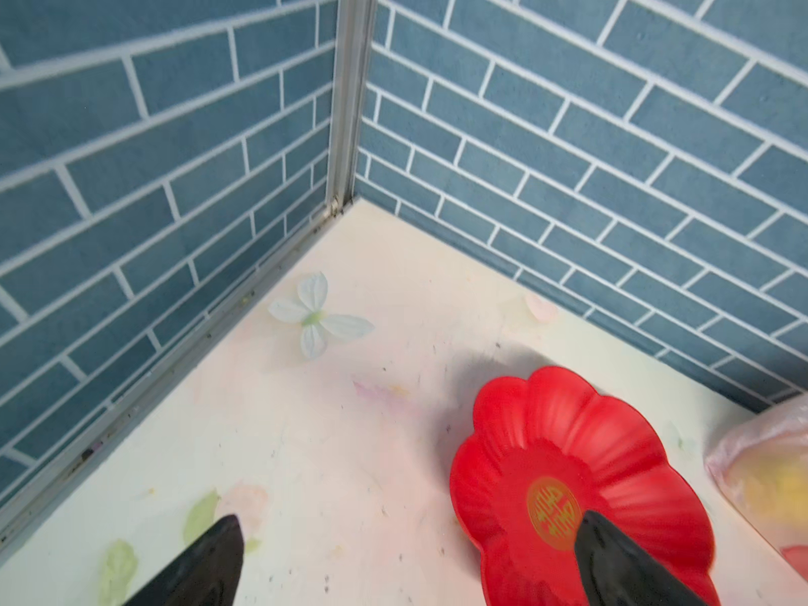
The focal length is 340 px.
Input: left or right for the red flower-shaped plate at (564, 419)
Output: Right.
Input: Teleop check — nudging the hand 20 inches forward, would it still be short of the red flower-shaped plate at (564, 419)? (yes/no)
Output: No.
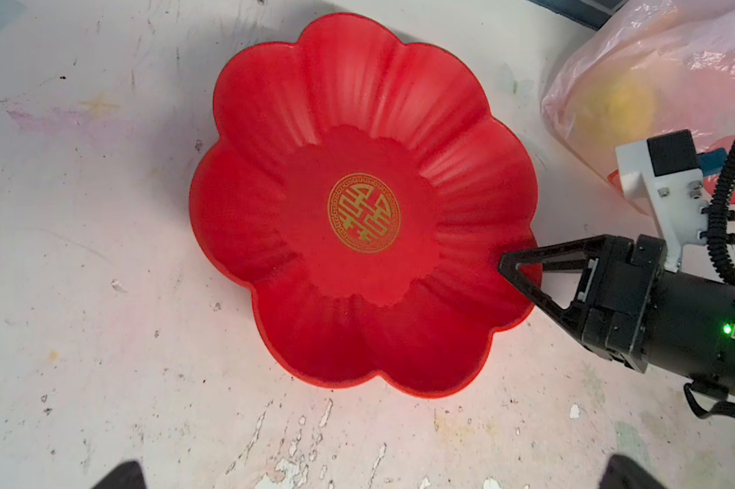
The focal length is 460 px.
Input: left or right for the fake fruits at (620, 104)
Output: Right.
Input: Teleop check — nudging the hand 8 inches forward, would it still be short of the red flower-shaped plastic plate at (299, 83)? (yes/no)
Output: Yes.
